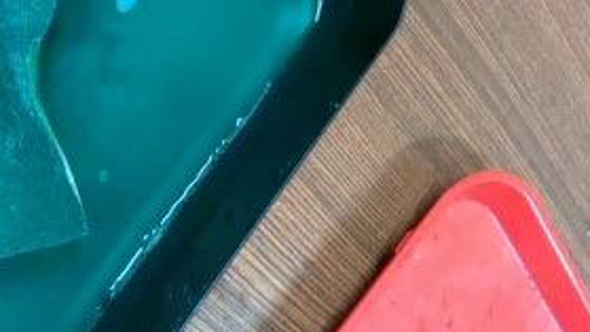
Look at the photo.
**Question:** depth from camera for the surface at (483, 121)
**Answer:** 33 cm.

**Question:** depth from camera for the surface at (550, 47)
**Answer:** 36 cm.

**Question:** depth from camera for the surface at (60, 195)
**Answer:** 20 cm.

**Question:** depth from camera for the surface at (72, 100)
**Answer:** 21 cm.

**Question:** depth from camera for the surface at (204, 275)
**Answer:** 21 cm.

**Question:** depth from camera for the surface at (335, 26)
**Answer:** 26 cm.

